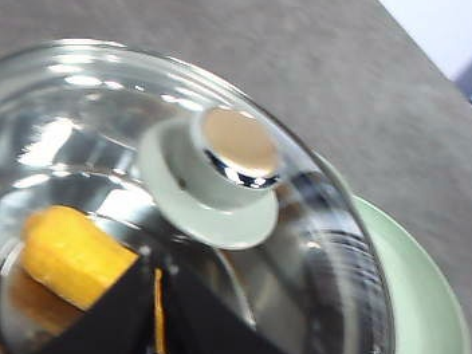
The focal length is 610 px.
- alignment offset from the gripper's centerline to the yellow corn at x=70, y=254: 44 mm to the left and 86 mm down
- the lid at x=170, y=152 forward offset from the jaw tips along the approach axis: 130 mm
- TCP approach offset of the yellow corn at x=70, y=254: 153 mm
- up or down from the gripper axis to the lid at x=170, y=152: down
